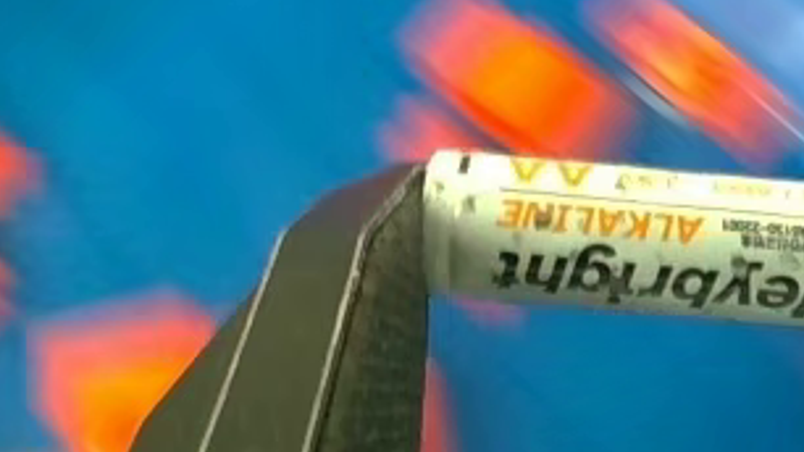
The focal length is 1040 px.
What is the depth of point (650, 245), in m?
0.094
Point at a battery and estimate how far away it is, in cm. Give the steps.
Pixel: (681, 237)
Edges: (678, 313), (690, 174)
Apparent size = √((690 − 678)² + (313 − 174)²) = 140 px
Real size ≈ 1.3 cm
Depth = focal length × real size / apparent size = 1040 × 1.3 / 140 = 9.7 cm
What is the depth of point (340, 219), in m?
0.084
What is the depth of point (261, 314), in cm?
7.2
